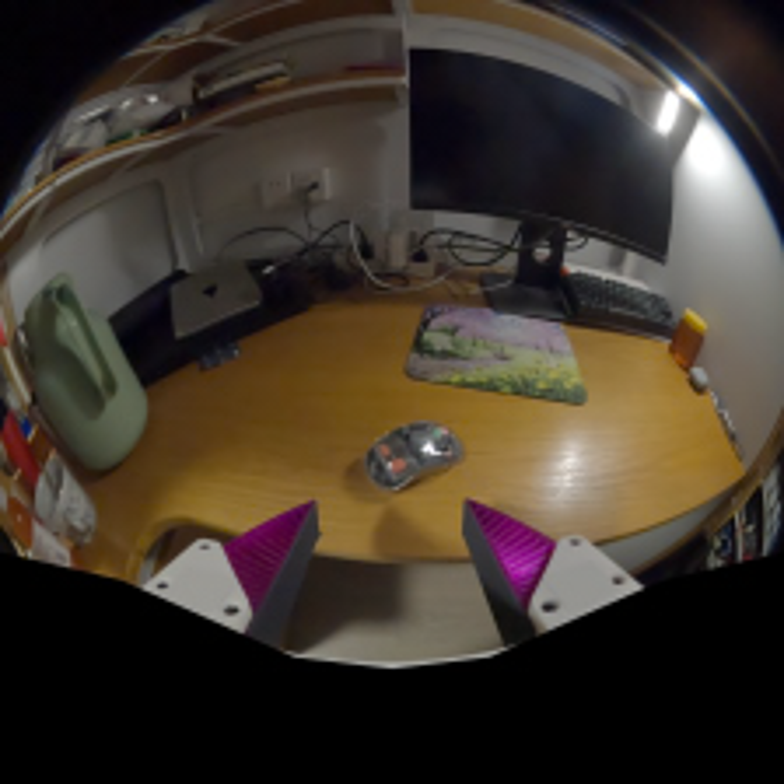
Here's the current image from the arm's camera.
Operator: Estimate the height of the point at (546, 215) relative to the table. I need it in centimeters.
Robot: 19.9 centimetres
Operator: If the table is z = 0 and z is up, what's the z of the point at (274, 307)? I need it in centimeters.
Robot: 2.6 centimetres
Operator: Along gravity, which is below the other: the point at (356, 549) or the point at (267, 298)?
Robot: the point at (356, 549)
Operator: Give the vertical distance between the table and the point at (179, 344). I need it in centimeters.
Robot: 3.7 centimetres
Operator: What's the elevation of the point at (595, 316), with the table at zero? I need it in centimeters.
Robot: 2.8 centimetres
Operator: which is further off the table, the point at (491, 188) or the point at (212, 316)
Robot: the point at (491, 188)
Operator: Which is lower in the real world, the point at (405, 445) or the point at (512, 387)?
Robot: the point at (512, 387)
